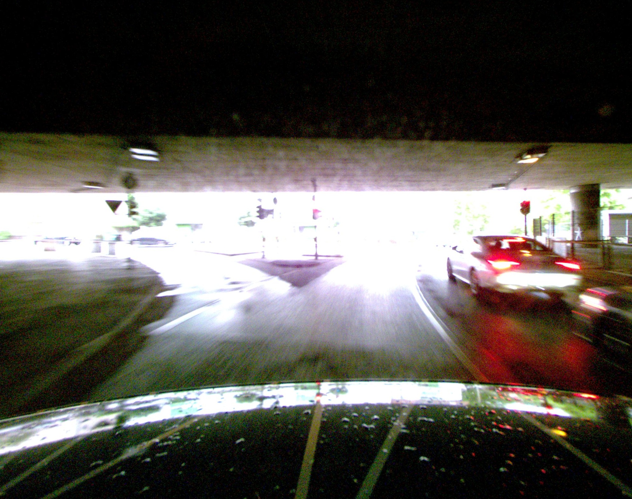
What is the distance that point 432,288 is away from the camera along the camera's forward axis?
797 centimetres

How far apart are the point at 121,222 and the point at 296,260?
118 ft

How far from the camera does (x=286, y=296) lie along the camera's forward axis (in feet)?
25.4

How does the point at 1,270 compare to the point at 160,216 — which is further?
the point at 160,216

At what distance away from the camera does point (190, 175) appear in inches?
525

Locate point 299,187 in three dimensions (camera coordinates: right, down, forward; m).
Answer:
(-0.95, -3.69, 17.21)

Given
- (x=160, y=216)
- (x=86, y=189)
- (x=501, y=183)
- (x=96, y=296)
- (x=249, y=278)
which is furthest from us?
(x=160, y=216)

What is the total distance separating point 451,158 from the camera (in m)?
11.2

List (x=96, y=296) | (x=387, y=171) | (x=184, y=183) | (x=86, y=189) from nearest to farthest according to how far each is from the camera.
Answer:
(x=96, y=296) < (x=387, y=171) < (x=184, y=183) < (x=86, y=189)

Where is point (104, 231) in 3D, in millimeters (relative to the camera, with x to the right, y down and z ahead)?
(-27196, -2352, 38482)

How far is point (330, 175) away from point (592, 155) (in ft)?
35.6

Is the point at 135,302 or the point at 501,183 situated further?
the point at 501,183

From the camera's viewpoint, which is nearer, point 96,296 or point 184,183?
point 96,296

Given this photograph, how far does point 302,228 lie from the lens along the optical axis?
46.6 meters

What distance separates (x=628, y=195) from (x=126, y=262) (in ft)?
232

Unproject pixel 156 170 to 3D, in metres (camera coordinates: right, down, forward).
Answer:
(-6.67, -3.34, 12.29)

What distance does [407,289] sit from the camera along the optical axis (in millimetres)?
7970

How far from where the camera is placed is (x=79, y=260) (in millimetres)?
16092

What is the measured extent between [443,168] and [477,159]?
63.2 inches

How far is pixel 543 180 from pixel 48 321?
22.9m

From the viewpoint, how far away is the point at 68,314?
603 cm

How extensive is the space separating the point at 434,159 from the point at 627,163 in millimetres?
10026

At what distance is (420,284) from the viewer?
866 centimetres
